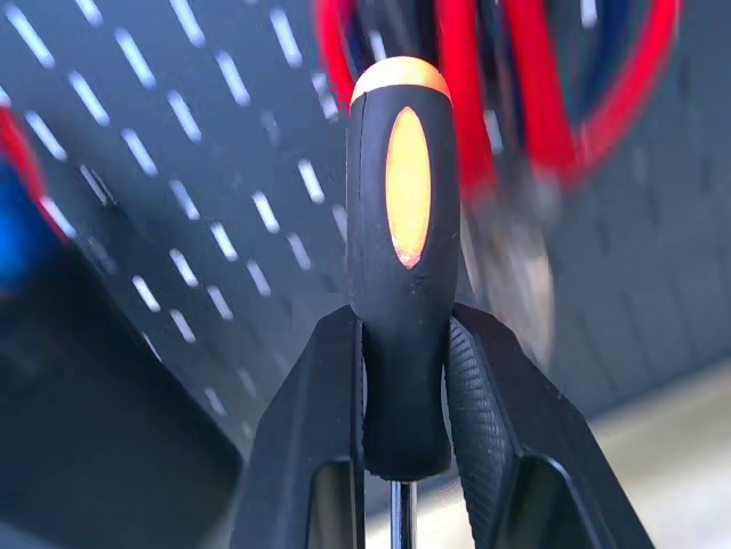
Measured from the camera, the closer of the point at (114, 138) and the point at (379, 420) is the point at (379, 420).
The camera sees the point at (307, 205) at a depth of 7.0 inches.
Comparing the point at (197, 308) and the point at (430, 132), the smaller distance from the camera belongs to the point at (430, 132).
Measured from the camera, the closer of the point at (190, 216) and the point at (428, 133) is the point at (428, 133).
